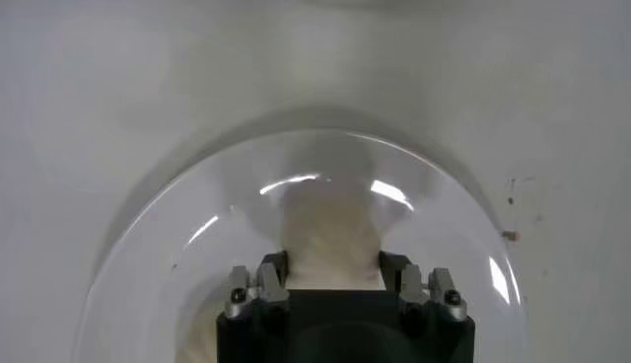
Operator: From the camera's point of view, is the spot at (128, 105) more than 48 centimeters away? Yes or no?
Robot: no
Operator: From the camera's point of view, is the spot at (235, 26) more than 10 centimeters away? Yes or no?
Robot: yes
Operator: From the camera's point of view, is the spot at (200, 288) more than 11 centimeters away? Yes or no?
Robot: yes
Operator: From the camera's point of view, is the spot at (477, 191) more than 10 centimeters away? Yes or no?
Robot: yes
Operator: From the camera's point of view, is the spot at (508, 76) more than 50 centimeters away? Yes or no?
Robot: no
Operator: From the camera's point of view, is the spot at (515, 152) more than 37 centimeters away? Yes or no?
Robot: no
